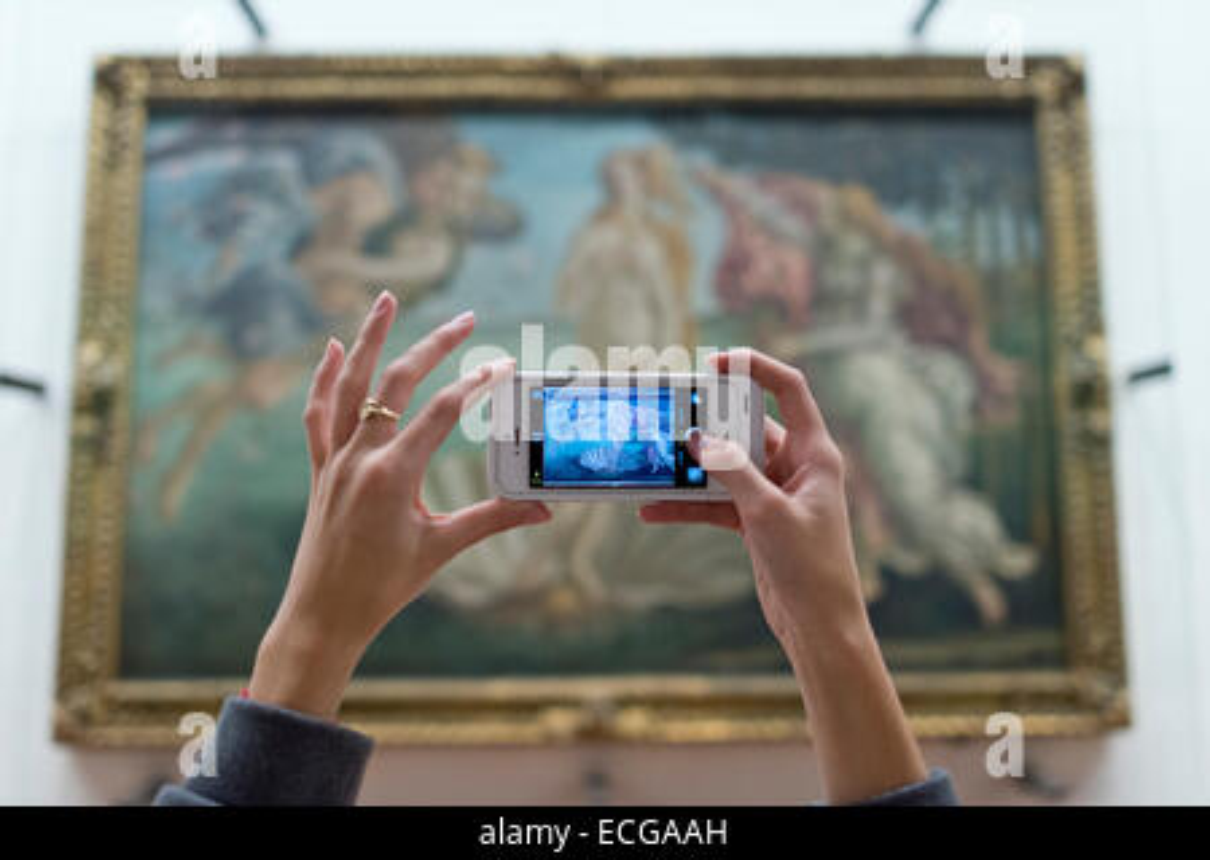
How long would the ornate gold picture frame be if I held it up to a ruler?
A. 0.64 m
B. 1.39 m
C. 3.04 m
D. 6.63 m
C. 3.04 m
